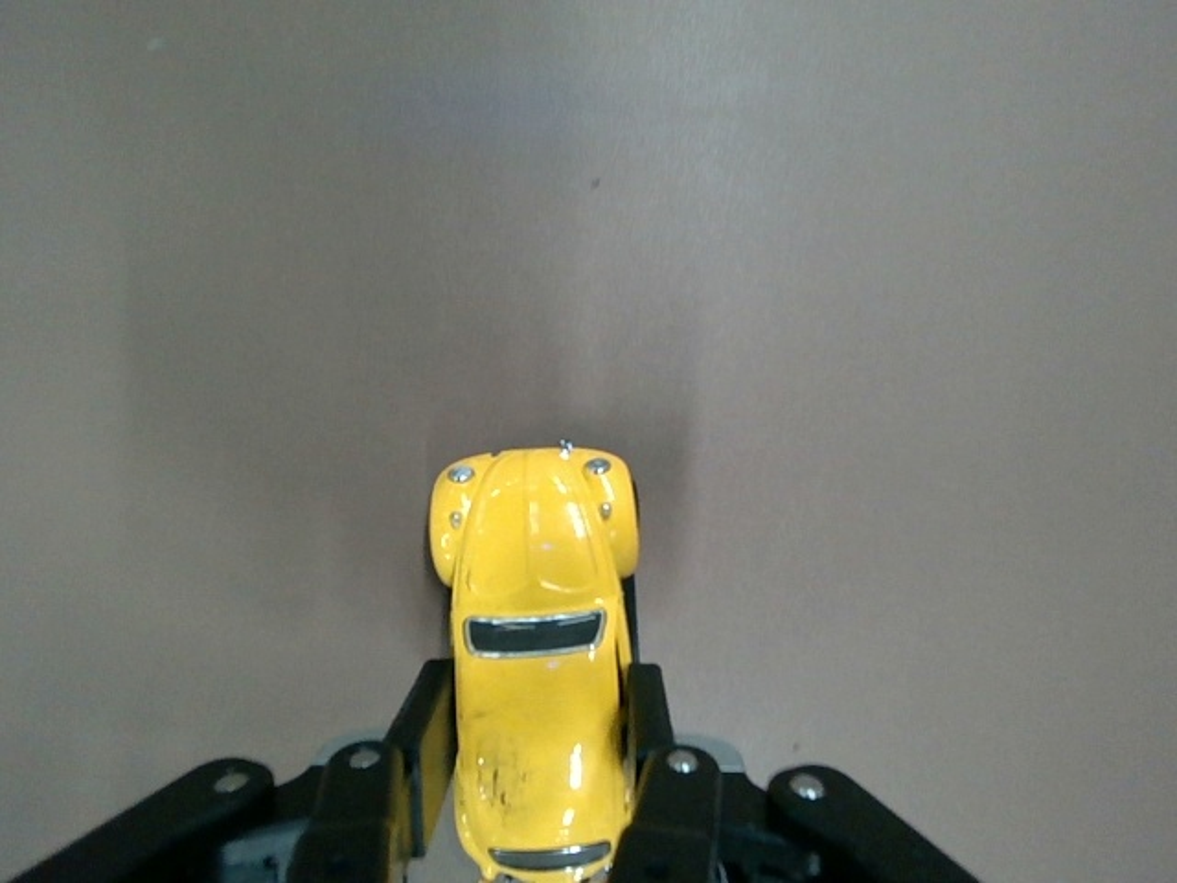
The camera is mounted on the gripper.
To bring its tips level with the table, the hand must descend 0.7 in.
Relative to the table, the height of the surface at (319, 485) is 0.0 in.
